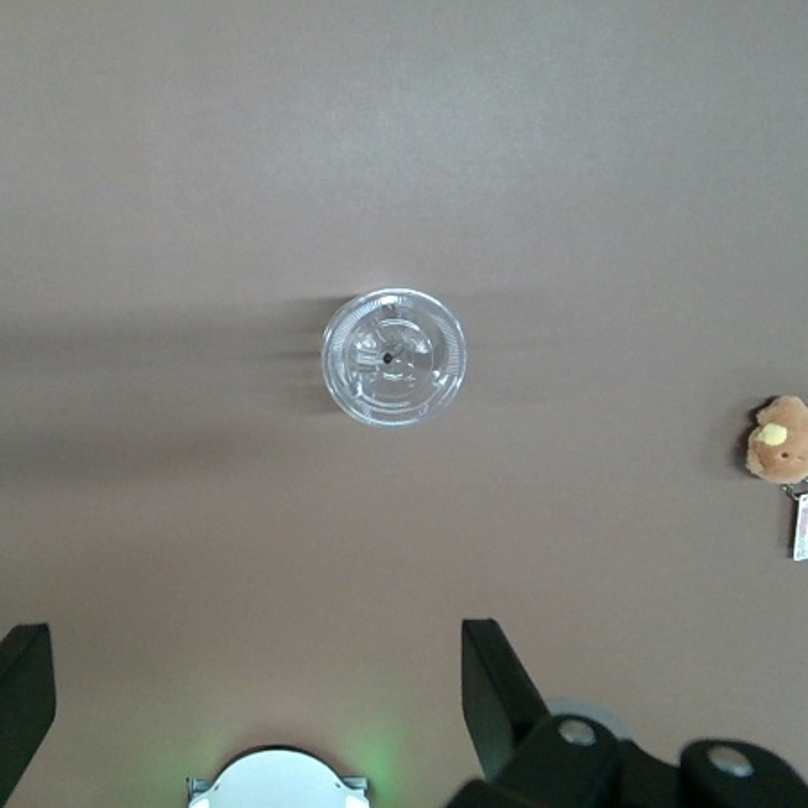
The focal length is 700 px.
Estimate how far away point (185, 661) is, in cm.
69.0
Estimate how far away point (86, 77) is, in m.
0.562
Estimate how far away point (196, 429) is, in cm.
63.3
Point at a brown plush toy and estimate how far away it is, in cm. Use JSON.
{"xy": [787, 441], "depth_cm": 60.1}
